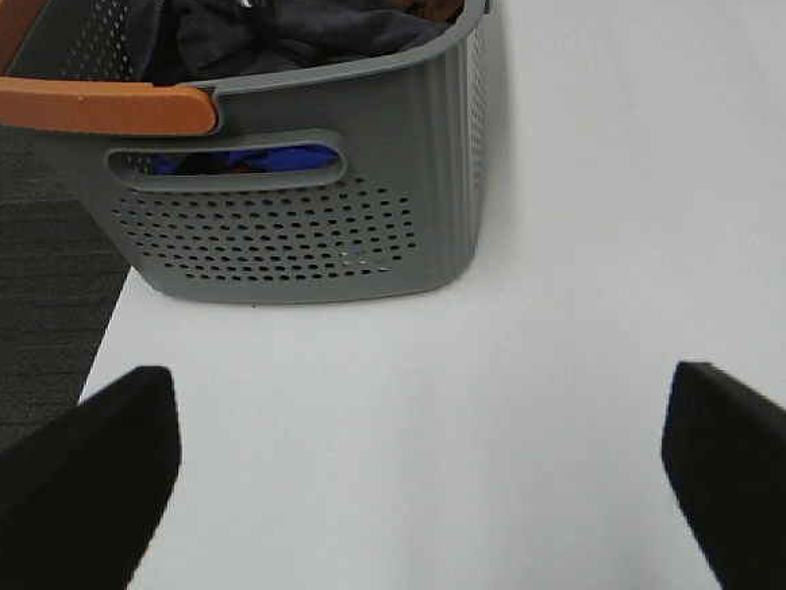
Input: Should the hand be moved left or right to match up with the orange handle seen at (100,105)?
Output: Confirmed: left.
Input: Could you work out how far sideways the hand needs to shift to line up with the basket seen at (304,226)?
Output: Probably 6.2 centimetres left.
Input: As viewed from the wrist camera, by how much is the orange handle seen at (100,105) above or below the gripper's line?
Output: Nudge it 2.1 centimetres up.
